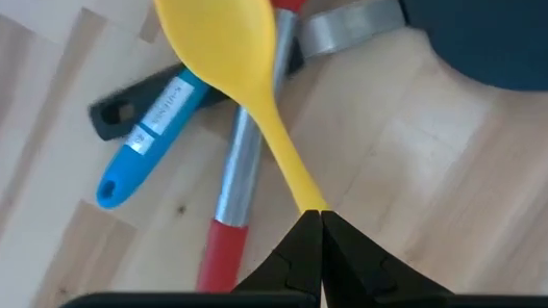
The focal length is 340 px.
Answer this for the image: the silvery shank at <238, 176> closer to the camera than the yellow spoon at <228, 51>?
No.
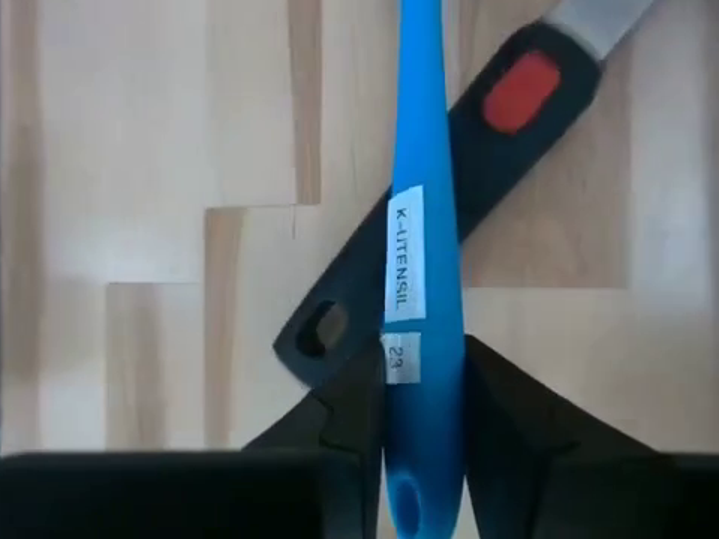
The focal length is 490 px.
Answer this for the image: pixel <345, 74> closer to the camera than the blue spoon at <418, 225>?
No.
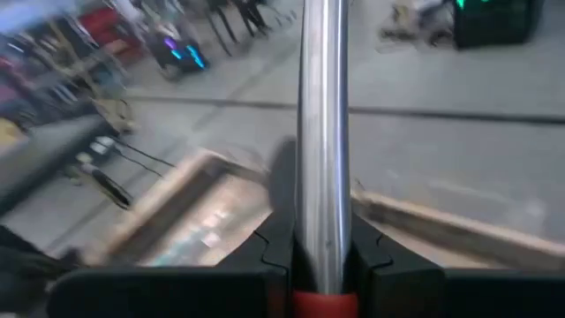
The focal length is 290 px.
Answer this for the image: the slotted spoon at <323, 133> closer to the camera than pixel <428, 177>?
Yes.
